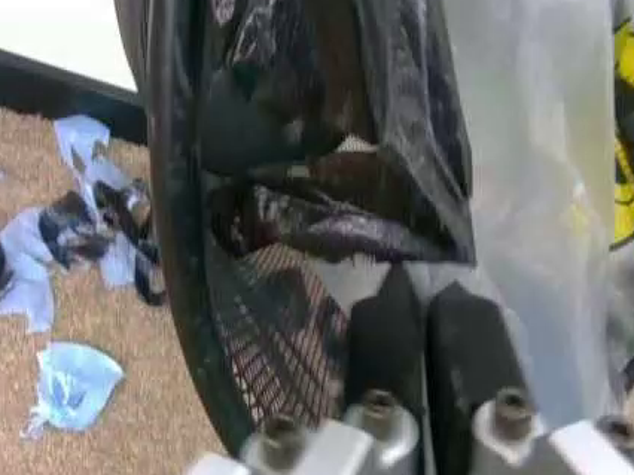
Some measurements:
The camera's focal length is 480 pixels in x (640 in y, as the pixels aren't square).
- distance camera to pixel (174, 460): 41.4 centimeters
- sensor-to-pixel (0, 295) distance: 41.9 centimeters
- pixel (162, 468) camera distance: 40.8 centimeters
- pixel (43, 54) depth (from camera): 45.9 centimeters
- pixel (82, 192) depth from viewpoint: 47.1 centimeters
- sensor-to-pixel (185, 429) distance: 42.7 centimeters
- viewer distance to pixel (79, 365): 41.7 centimeters
